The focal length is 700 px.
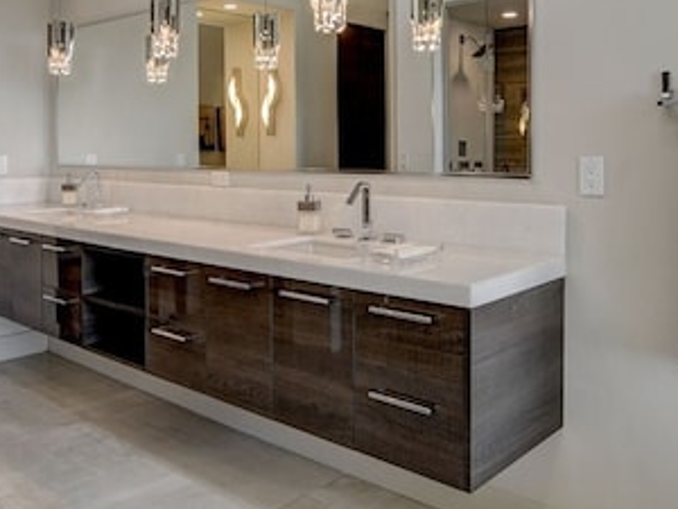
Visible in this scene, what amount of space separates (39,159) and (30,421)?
172 cm

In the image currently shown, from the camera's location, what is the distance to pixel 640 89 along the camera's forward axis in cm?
205

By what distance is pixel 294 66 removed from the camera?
9.66ft

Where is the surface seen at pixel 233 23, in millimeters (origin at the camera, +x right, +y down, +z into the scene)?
(-492, -1079, 3142)

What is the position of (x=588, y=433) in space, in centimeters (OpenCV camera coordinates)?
(77, 54, 229)

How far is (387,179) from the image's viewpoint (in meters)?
2.70

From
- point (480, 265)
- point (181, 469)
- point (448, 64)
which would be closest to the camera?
point (480, 265)

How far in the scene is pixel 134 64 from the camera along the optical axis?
12.3 feet

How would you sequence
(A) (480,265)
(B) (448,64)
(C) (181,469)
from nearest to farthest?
1. (A) (480,265)
2. (B) (448,64)
3. (C) (181,469)

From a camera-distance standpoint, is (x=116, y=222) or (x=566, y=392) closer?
(x=566, y=392)

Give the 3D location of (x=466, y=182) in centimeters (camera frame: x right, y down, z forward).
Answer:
(45, -26, 248)

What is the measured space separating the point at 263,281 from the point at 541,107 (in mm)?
1065

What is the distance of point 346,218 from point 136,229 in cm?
90

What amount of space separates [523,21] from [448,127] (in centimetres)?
45

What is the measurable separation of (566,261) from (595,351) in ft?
0.94

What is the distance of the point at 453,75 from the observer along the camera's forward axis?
2471 mm

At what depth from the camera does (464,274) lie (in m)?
1.94

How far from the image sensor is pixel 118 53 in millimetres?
3840

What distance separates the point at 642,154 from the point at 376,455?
1.17 meters

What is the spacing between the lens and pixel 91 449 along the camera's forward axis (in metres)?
3.09

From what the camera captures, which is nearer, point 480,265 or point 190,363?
point 480,265

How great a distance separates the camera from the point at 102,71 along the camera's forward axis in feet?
12.9
